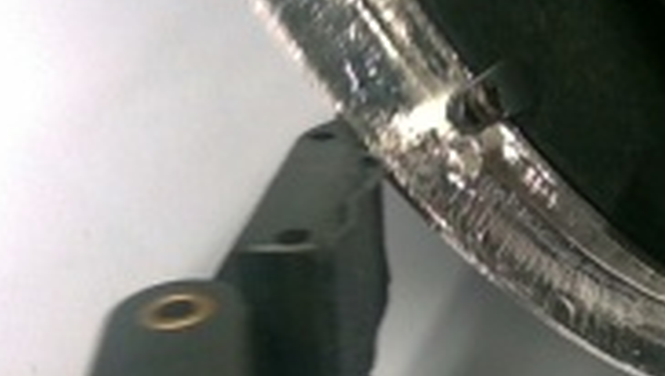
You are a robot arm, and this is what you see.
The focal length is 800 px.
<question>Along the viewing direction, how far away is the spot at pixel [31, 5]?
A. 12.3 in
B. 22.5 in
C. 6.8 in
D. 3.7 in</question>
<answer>C. 6.8 in</answer>
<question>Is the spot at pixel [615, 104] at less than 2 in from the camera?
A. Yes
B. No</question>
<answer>B. No</answer>
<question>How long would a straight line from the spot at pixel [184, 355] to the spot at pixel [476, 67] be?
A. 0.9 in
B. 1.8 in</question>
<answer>B. 1.8 in</answer>
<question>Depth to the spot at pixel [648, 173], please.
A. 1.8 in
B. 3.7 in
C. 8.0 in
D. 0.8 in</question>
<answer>B. 3.7 in</answer>
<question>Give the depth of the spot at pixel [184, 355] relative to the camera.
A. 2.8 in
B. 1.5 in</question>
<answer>A. 2.8 in</answer>
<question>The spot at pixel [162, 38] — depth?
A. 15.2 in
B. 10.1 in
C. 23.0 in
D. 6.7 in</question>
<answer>D. 6.7 in</answer>
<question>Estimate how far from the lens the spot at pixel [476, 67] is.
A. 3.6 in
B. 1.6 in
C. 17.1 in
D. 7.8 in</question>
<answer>A. 3.6 in</answer>
